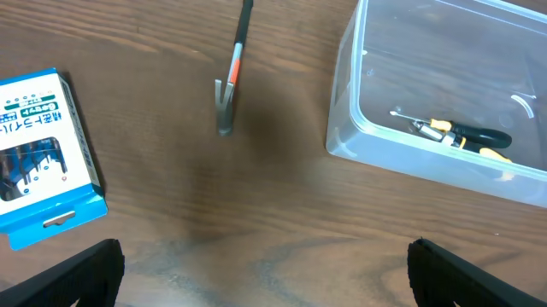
Work out how the tool tip must move in its own frame to touch the container @ column 443, row 59. 229mm to the right; 23mm up; 323mm forward
how far is the screwdriver @ column 491, row 137 off the gripper centerline, left or right? 255mm to the right
Project the fingertip-to-screwdriver @ column 491, row 137 vector onto the approach axis: how long is it? 230mm
